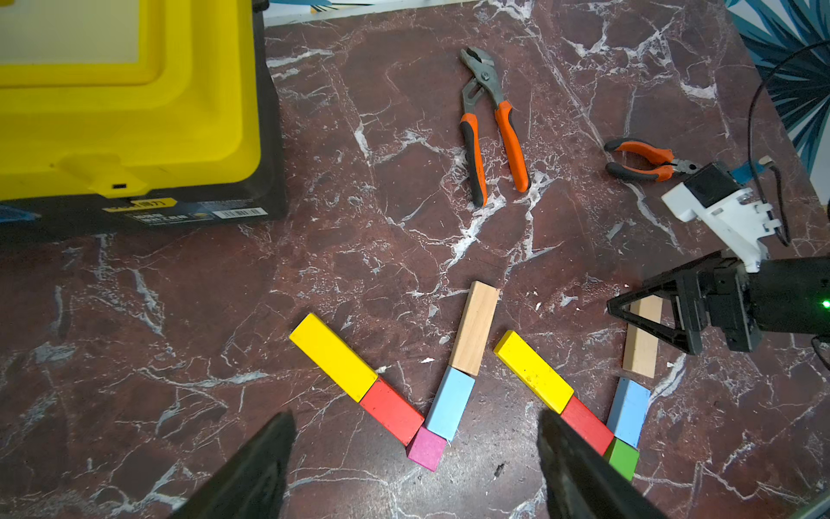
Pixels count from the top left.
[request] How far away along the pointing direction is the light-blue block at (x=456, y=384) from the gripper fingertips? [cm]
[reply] 14.9
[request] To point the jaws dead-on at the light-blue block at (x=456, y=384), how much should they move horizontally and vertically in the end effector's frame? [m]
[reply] right 0.043 and down 0.154
